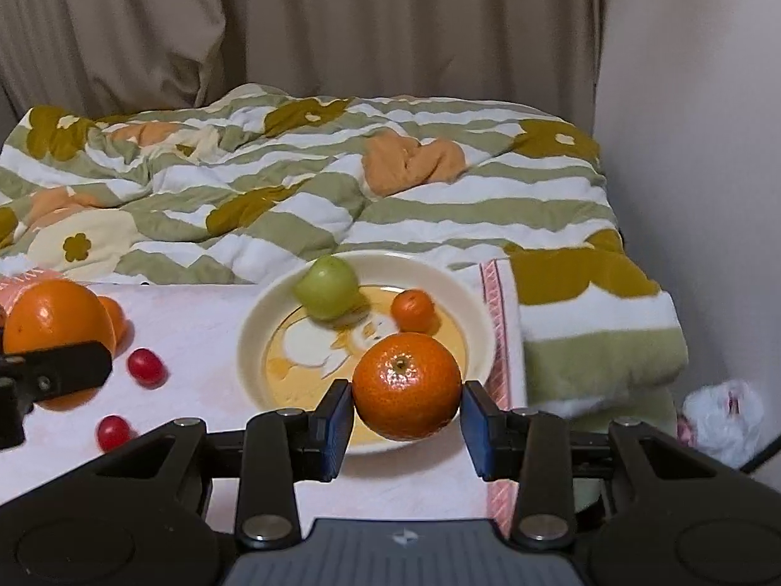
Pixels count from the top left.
After a left-right flip of the picture, where would the cherry tomato at (x=146, y=368) sit relative to the orange at (x=405, y=382): right or left?
Answer: Right.
With the camera turned upside down around its lens axis, which side of the orange at (x=405, y=382) would the cherry tomato at (x=146, y=368) be on, right or left?
Answer: Right.
